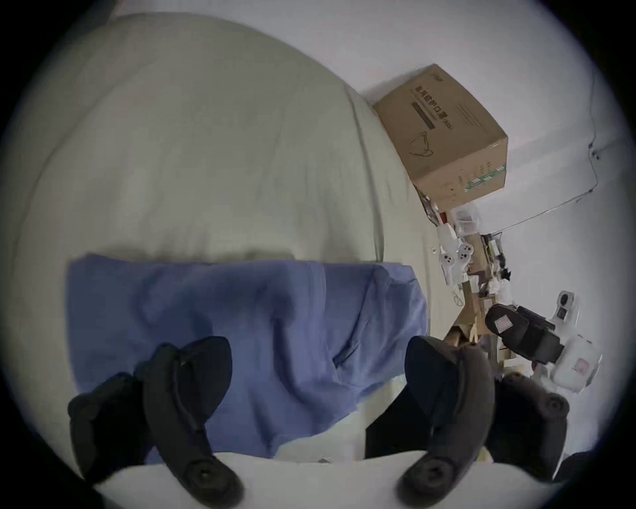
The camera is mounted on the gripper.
Q1. distance the spot at column 179, row 386 and the spot at column 161, row 281
(Unit: centimeters) Roughly is fine.
A1. Just about 8 centimeters.

Q2. How far off is the spot at column 235, row 157 from whoever took this picture? (Unit: centimeters) Roughly is fine.
A2. Approximately 18 centimeters.

Q3. Checking: how far is the spot at column 249, row 123 from my camera right now? (Unit: centimeters) Roughly is fine.
A3. Looks like 20 centimeters.

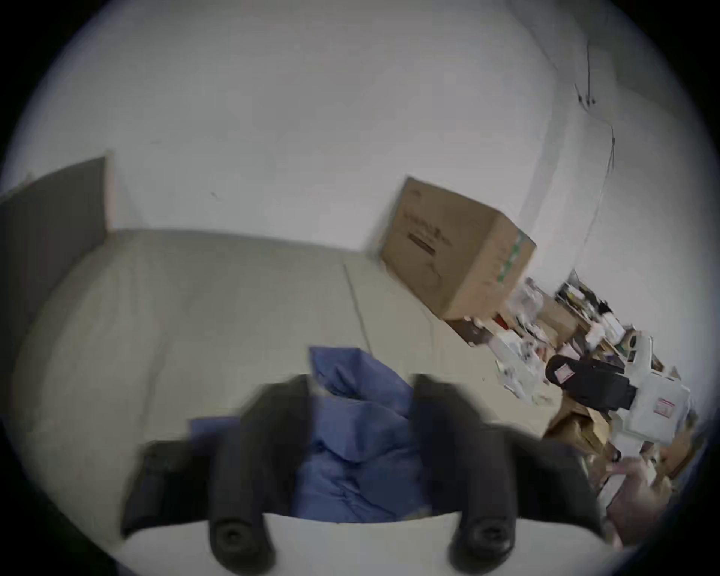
Q4. distance the spot at column 297, row 363 and the spot at column 461, row 323
(Unit: centimeters) Roughly is fine.
A4. Just about 75 centimeters.

Q5. How far off is the spot at column 380, row 129 from whoever took this picture? (Unit: centimeters) Roughly is fine.
A5. Approximately 86 centimeters.

Q6. Checking: how far is the spot at column 387, row 274 from my camera right now? (Unit: centimeters) Roughly is fine.
A6. Looks like 107 centimeters.

